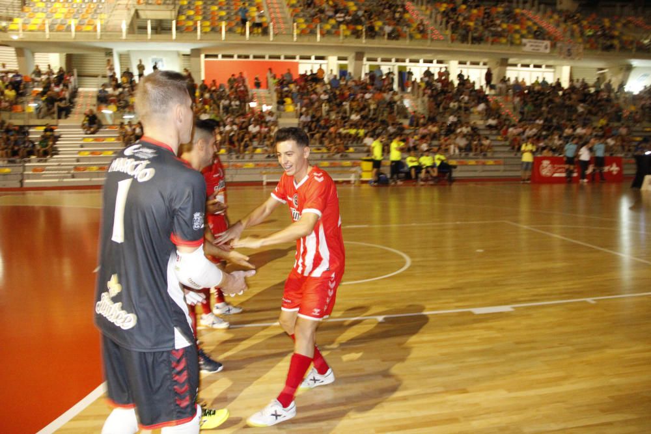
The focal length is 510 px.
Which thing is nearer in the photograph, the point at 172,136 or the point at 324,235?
the point at 172,136

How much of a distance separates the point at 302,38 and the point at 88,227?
17640mm

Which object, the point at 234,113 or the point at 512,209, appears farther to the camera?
the point at 234,113

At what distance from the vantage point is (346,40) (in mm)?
25500

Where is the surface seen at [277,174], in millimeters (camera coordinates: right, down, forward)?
(-1846, -1636, 19453)

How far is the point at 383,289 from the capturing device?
246 inches

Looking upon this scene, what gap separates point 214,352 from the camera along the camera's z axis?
4.43 m

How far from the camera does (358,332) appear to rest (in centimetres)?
489

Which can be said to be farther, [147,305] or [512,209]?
[512,209]

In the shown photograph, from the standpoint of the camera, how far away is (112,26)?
24438 mm

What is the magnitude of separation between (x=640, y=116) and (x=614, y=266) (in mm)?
25038

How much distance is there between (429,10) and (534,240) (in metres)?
23.8

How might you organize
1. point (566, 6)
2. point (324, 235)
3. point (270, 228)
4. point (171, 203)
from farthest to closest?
point (566, 6)
point (270, 228)
point (324, 235)
point (171, 203)

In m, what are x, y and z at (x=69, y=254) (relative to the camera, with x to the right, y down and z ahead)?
(-3.98, 0.58, 7.96)

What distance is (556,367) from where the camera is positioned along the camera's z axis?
4.09 metres

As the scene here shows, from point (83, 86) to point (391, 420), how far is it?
93.6 feet

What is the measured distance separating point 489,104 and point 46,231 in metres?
22.4

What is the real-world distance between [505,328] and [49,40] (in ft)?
81.2

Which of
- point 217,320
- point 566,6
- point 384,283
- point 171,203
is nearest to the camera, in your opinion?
point 171,203

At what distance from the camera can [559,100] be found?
2705cm

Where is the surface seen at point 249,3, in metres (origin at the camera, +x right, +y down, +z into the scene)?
(-4.14, -11.56, 27.66)

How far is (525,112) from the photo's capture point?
26438 mm

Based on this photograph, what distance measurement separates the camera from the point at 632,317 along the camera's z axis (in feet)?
17.2
